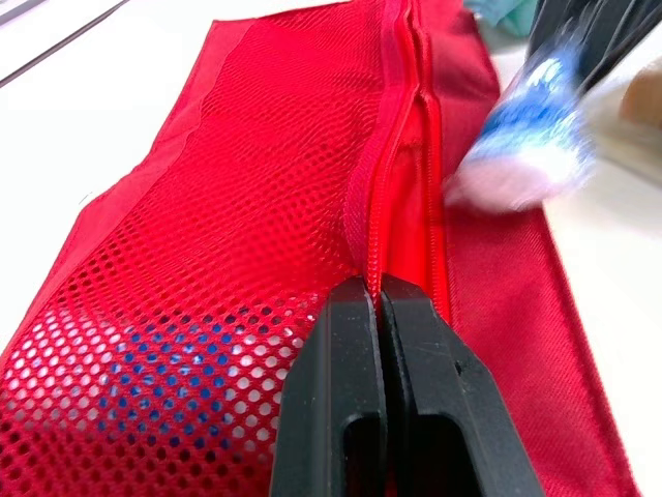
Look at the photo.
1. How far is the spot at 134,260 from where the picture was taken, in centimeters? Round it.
The depth is 13 cm.
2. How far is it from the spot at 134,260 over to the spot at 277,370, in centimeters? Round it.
Around 6 cm, point to point.
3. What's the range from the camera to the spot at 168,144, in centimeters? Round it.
Around 19 cm.
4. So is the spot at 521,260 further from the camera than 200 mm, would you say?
No
